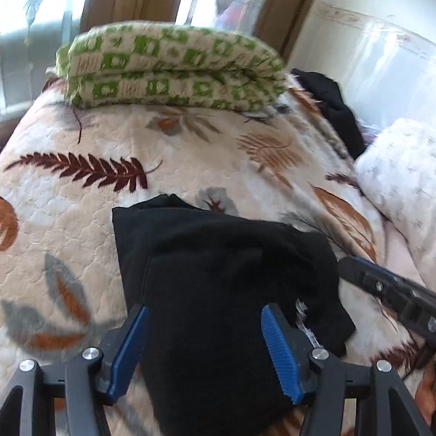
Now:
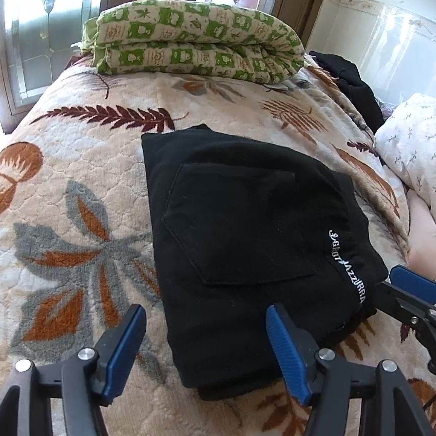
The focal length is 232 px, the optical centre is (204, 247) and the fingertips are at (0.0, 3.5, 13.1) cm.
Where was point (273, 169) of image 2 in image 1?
[240, 248]
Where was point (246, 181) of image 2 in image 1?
[213, 264]
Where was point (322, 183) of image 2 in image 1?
[289, 255]
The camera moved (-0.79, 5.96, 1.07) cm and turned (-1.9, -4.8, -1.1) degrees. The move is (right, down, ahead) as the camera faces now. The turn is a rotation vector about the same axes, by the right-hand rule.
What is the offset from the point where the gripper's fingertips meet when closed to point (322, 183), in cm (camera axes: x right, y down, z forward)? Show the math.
Match in image 1: (289, 255)
Lens distortion: too large to triangulate
Depth by eye ≈ 17.0 cm
Right of the camera ≈ 9.8 cm
Down from the camera ≈ -5.4 cm
Offset = (right, down, depth) − fingertips = (9.8, -5.4, 17.0) − (0.0, 3.5, 13.1) = (9.8, -8.9, 3.9) cm
Between the fingers? no
